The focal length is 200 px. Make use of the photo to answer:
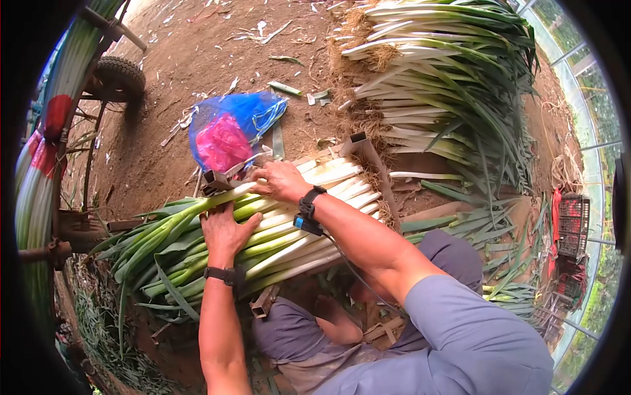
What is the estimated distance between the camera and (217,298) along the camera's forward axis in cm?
30.7

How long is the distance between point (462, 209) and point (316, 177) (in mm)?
651

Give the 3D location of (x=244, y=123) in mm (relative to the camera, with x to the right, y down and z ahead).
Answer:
(-308, -315, 711)

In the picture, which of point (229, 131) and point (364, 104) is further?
point (229, 131)

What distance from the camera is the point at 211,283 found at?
1.067 feet

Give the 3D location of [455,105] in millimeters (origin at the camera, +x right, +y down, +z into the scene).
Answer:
(488, -359, 552)

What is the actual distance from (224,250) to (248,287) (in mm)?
120

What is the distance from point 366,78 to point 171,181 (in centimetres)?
91.3

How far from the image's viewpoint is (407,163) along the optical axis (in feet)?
2.344

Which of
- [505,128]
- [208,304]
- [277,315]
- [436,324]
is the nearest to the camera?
[436,324]

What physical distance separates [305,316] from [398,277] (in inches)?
9.73

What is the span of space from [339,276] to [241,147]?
0.624m

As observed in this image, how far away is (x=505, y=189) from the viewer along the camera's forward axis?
0.689 meters

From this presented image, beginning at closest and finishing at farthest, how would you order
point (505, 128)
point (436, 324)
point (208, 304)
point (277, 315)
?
point (436, 324) → point (208, 304) → point (277, 315) → point (505, 128)

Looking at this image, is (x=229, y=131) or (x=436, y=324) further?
(x=229, y=131)

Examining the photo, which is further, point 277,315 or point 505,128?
point 505,128

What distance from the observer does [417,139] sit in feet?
2.177

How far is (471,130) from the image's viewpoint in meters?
0.575

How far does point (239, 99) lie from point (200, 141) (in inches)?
9.27

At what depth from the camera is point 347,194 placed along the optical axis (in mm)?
497

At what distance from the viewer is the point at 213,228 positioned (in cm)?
39.7

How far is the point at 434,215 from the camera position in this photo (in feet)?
2.314

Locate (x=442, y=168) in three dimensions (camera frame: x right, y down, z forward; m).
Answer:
(0.488, -0.144, 0.709)
